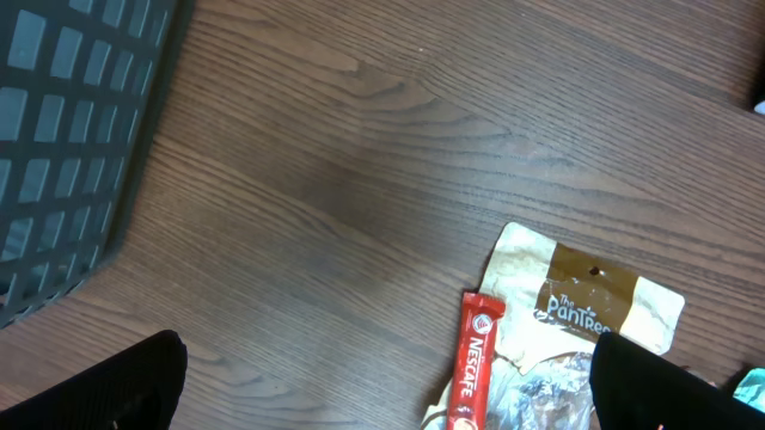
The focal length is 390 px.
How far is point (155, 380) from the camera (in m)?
0.077
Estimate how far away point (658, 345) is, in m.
0.307
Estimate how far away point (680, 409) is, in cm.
6.3
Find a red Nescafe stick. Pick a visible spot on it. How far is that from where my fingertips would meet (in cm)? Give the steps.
Where the fingertips would meet: at (380, 352), depth ≈ 9.5 cm
Red Nescafe stick: at (482, 308), depth ≈ 30.8 cm
Ahead = object depth - fingertip depth = 30.8 - 9.5 = 21.3 cm
Right of the fingertips ≈ 7.9 cm
Down from the fingertips ≈ 4.0 cm
Straight-line distance = √(ahead² + right² + down²) = √(21.3² + 7.9² + 4.0²) = 23.1 cm
